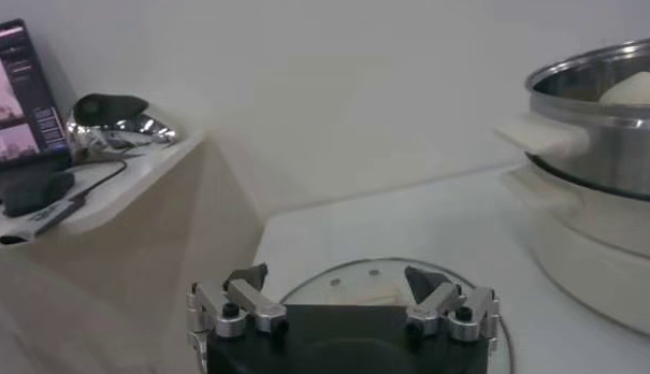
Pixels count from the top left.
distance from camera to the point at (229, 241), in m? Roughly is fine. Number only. 0.77
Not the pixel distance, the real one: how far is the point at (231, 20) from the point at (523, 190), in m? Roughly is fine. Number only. 0.52
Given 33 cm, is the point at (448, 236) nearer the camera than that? No.
